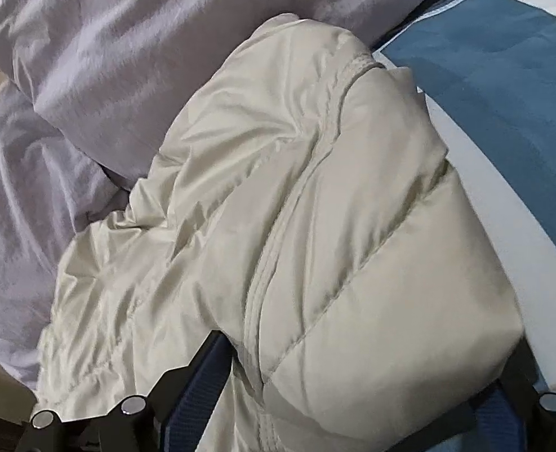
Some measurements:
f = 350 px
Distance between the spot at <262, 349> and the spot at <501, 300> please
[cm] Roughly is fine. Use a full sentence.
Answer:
Between the spot at <262, 349> and the spot at <501, 300>, the distance is 7 centimetres.
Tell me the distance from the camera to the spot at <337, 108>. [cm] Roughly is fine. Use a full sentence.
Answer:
Measured from the camera, the spot at <337, 108> is 12 centimetres away.
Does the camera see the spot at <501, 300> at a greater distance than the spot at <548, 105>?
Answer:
No.
